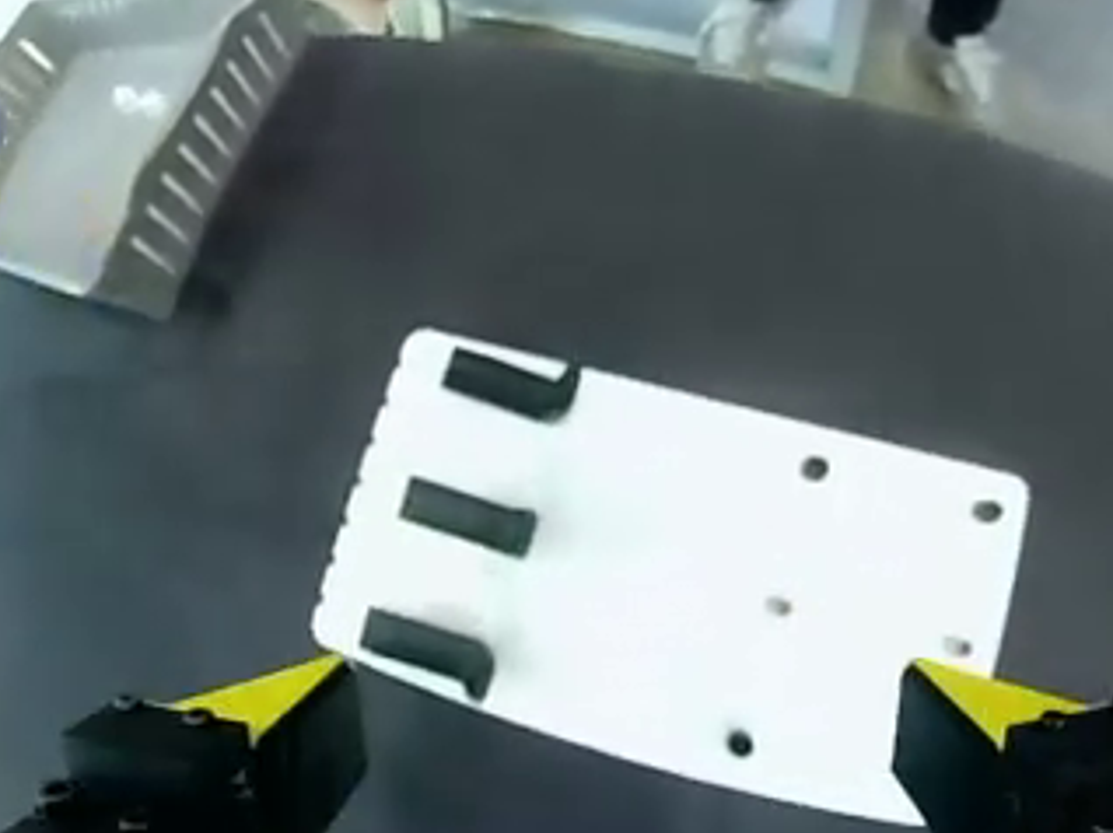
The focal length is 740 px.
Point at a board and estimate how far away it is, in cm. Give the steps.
Location: (708, 589)
Edge pixels: (625, 756), (714, 400)
Size in the image = sqrt((714 - 625)^2 + (756 - 400)^2) = 367 px
Actual size ≈ 15.9 cm
Depth = focal length * actual size / size in the image = 740 * 15.9 / 367 = 32.1 cm
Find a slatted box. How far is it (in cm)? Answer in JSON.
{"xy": [120, 113], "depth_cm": 41.6}
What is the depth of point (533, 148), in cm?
37.1
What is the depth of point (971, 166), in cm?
35.0
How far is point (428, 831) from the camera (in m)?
0.28
